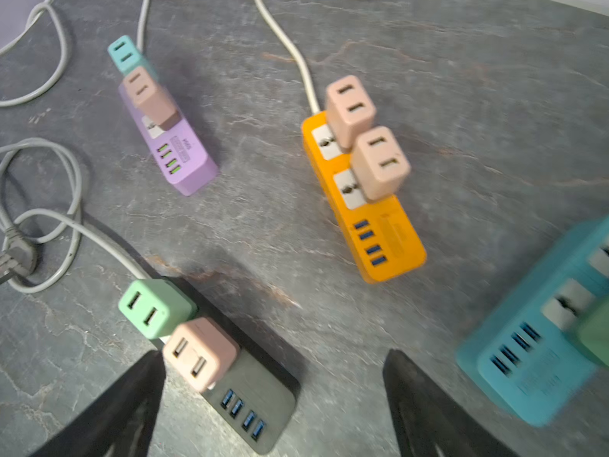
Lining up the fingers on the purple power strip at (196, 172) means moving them 7.7 centimetres left and 0.5 centimetres up.
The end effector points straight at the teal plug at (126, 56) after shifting 14.6 centimetres left and 10.6 centimetres up.
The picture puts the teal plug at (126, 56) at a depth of 26.6 centimetres.
